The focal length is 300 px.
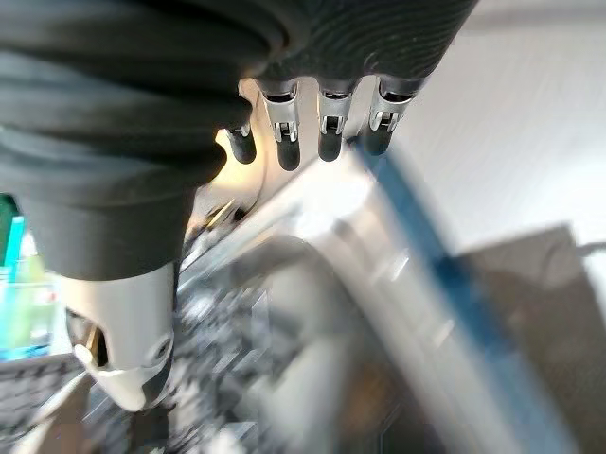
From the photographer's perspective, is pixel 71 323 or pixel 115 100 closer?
pixel 115 100

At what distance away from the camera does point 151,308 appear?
3.71 inches

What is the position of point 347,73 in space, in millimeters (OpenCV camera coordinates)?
(17, -48, 85)

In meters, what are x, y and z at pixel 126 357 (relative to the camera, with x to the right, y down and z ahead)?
(-0.055, 0.040, 0.102)

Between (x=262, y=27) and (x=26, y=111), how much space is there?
0.147 feet

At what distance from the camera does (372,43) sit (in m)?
0.074

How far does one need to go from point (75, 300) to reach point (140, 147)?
53 millimetres

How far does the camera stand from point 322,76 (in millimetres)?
87

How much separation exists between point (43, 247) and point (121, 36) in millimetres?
55

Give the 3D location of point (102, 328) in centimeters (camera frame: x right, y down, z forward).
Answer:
(-5.7, 2.7, 9.2)

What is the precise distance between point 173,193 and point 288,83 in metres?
0.074

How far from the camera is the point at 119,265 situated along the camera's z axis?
0.260 ft

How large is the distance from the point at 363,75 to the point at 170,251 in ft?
0.246

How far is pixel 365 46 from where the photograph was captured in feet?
0.246

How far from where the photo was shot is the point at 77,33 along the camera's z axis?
0.141 feet

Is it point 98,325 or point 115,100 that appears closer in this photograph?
point 115,100

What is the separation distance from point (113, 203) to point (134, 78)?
25 millimetres

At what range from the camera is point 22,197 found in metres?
0.063

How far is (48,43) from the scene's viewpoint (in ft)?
0.144

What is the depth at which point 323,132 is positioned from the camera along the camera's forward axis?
0.169 meters

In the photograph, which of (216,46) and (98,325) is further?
(98,325)
